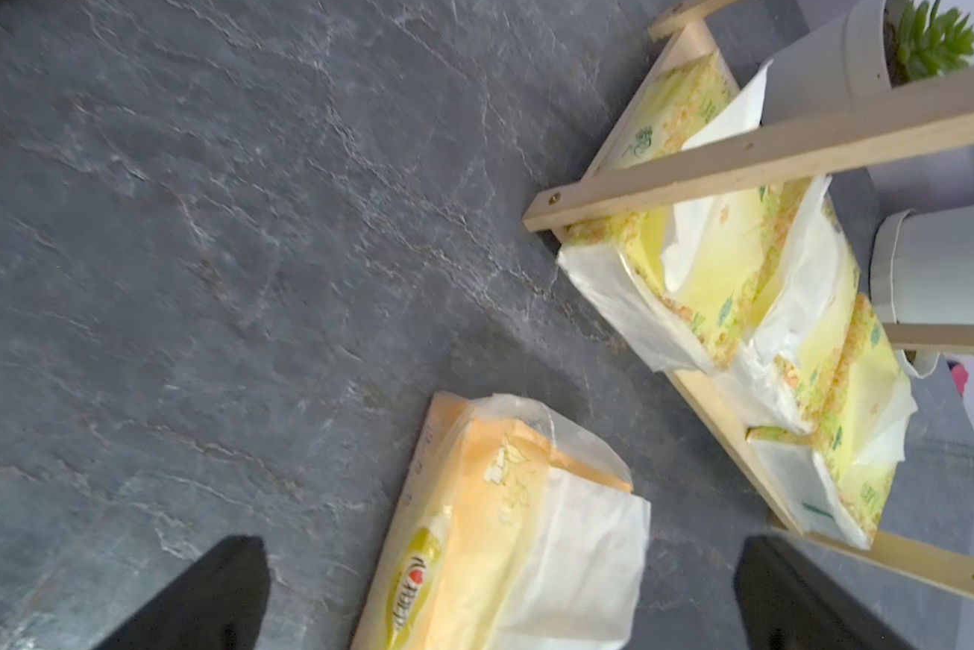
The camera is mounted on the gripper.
How far in the gripper's pointing direction does the potted plant located at 891,42 lie beyond the fingertips? around 315mm
Estimate the vertical offset, in the gripper's frame, from the end-effector axis to the potted plant located at 891,42. up 67mm
Could you tell me how far to the left or right the potted plant located at 891,42 is from the fingers? right 277mm
Compute the left/right, up/down and forward/back components of the move to the orange-yellow tissue pack located at 498,611, in the hand frame. right 2mm / down 94mm / forward 48mm
